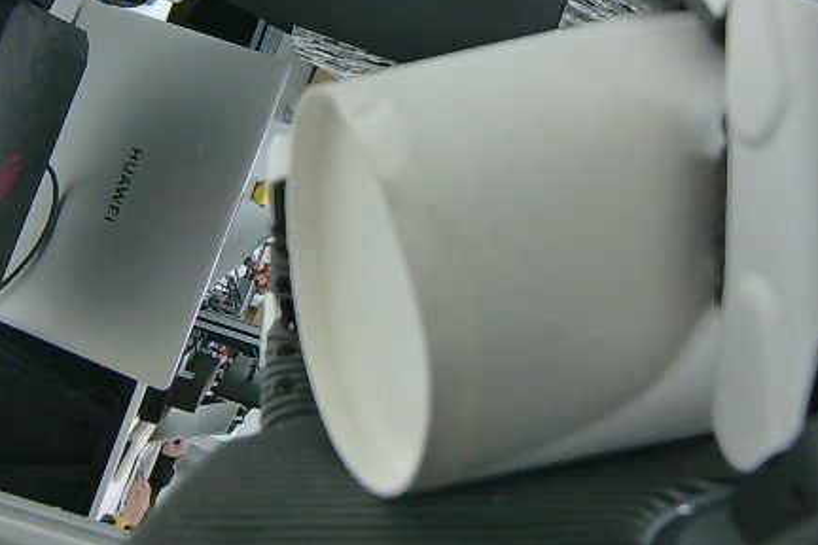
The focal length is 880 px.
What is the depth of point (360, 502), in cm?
10.3
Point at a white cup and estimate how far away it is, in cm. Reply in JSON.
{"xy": [506, 209], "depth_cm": 9.7}
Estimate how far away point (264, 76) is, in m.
0.796
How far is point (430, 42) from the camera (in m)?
0.732
